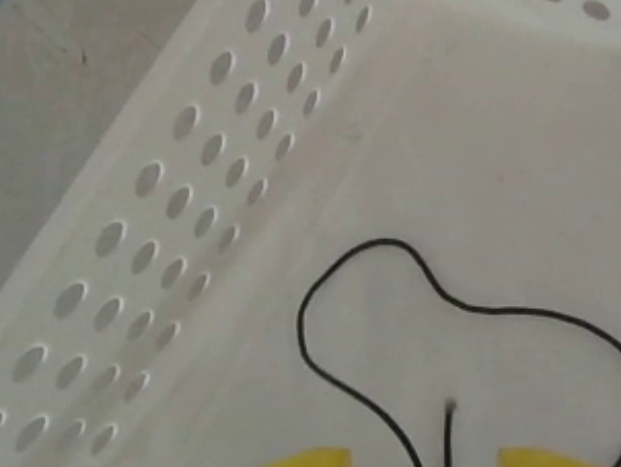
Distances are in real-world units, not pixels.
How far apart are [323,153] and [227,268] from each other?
0.142 feet

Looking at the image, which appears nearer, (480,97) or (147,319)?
(147,319)

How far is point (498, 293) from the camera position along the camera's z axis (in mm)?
221

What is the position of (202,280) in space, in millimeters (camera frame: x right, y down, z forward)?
(-28, 12, 222)

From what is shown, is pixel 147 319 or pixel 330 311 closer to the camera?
pixel 147 319

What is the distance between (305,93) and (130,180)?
0.065 m

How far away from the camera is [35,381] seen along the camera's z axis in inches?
7.00

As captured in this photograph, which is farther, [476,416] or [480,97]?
[480,97]

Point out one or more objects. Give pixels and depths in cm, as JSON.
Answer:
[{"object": "white basket", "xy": [216, 134], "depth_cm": 19.2}]

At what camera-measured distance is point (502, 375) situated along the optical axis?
21.5 cm

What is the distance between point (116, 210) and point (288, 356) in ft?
0.251

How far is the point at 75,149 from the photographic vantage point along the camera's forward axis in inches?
10.54

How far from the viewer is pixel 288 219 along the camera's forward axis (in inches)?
9.30

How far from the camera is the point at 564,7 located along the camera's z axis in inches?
8.74

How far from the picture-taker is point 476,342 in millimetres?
219

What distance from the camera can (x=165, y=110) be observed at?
17.2cm

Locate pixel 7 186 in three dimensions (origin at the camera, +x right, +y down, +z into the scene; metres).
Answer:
(-0.095, -0.015, 0.269)

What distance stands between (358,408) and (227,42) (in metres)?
0.104
